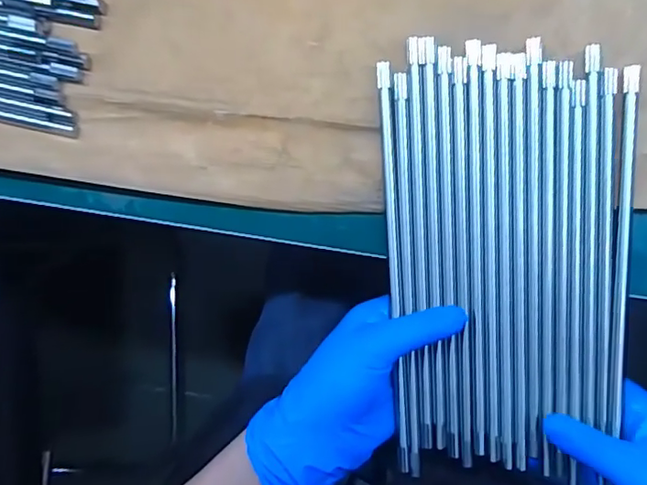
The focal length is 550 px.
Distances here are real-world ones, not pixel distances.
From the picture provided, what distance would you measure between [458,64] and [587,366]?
0.612 ft

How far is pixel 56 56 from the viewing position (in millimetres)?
355

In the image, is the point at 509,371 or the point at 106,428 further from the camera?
the point at 106,428

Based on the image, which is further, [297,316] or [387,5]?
[297,316]

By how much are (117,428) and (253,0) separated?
0.974 m

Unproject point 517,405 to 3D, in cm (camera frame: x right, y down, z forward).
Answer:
(11.4, 9.6, 30.5)

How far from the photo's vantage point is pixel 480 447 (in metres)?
0.312

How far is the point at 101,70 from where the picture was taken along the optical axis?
0.360 meters

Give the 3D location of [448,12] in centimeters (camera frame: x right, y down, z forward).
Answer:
(7.2, -12.8, 31.2)

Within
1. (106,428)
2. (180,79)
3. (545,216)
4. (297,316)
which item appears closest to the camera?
(545,216)

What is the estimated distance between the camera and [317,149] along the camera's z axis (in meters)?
0.330

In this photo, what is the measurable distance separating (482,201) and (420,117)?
59 mm

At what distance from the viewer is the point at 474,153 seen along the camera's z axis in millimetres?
307

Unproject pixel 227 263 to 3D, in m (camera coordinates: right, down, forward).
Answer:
(-0.185, 0.045, 1.149)

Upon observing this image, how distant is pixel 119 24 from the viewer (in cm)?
35.5

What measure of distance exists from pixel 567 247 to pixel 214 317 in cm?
94.9

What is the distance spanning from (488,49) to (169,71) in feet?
0.602

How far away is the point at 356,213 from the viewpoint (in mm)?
327

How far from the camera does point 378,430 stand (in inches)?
11.90

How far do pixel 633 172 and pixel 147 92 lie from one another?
0.927ft

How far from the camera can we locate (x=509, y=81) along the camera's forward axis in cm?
30.1

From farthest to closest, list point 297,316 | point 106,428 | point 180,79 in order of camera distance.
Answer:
point 106,428, point 297,316, point 180,79

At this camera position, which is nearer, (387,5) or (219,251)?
(387,5)
